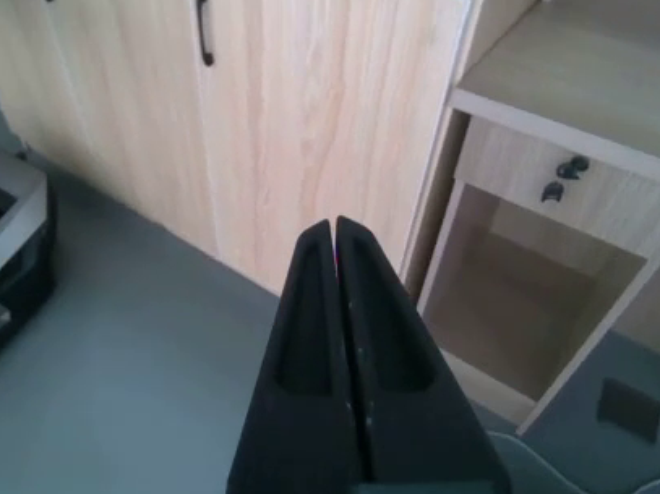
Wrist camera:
The estimated depth of the grey floor seen at (135, 363) from the camera is 1.08 meters.
In the real scene, the grey floor seen at (135, 363) and the light-wood cabinet doors seen at (297, 91) are separated by 0.65 meters, point to point.
The point at (77, 201) has a depth from the camera of 1.36 meters.
Relative to the camera, the light-wood cabinet doors seen at (297, 91) sit at a depth of 0.83 meters.
The distance between the camera and the point at (94, 125) comes out to 1.17 meters.
